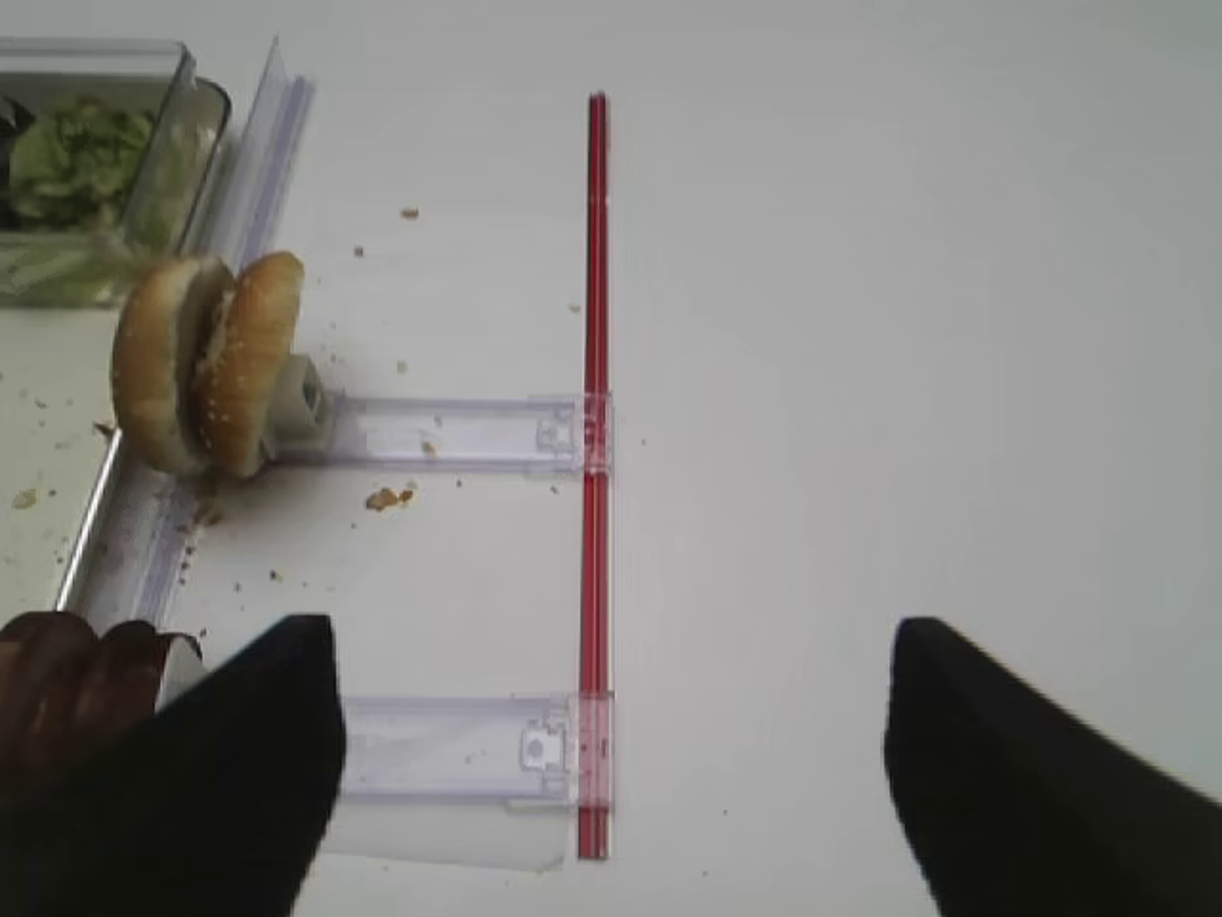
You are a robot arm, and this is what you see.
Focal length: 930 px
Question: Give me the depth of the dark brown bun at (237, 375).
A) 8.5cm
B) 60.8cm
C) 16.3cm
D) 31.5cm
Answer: D) 31.5cm

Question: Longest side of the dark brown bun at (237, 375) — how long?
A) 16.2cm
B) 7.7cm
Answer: B) 7.7cm

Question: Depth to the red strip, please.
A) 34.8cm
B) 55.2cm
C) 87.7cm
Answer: A) 34.8cm

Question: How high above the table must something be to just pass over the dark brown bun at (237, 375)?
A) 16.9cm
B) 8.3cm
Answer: B) 8.3cm

